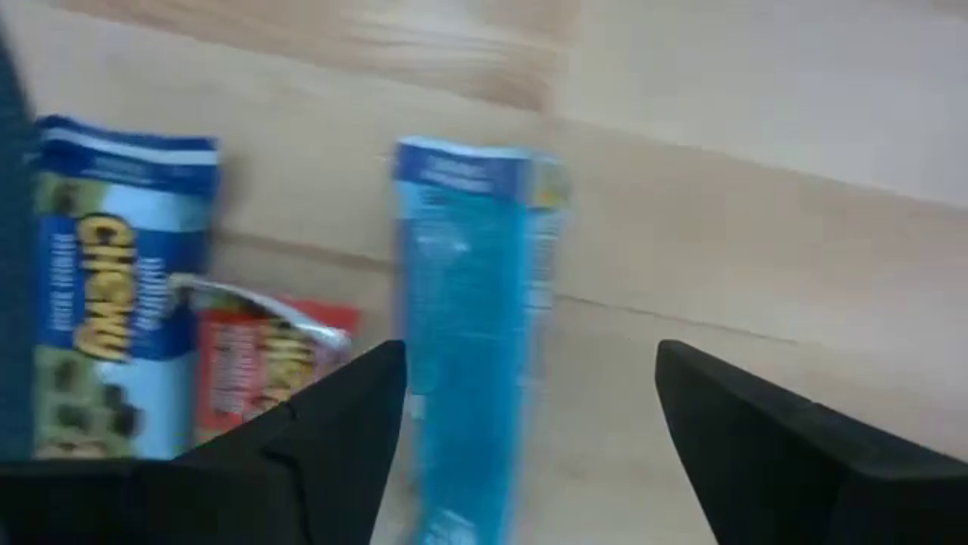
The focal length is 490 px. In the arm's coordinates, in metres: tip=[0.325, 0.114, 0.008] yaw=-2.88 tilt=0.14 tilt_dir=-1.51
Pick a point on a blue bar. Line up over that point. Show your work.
Blue bar: pixel (466, 317)
Spot straight below the gripper: (523, 323)
Gap right in the image ≈ -0.016 m
Gap up in the image ≈ 0.007 m
Image right, in the arm's axes = (cos(yaw), sin(yaw)) = (cos(-2.88), sin(-2.88)) = (-0.966, -0.259)
Image up, in the arm's axes = (-sin(yaw), cos(yaw)) = (0.259, -0.966)
Move = gap right · image right + gap up · image up = -0.016 · (-0.966, -0.259) + 0.007 · (0.259, -0.966) = (0.017, -0.003) m
New position = tip + move = (0.325, 0.114) + (0.017, -0.003) = (0.342, 0.111) m
Distance to move = √(0.017² + (-0.003)²) = 0.017 m
Already lined up (within 0.02 m)? 0.017 < 0.02, so yes
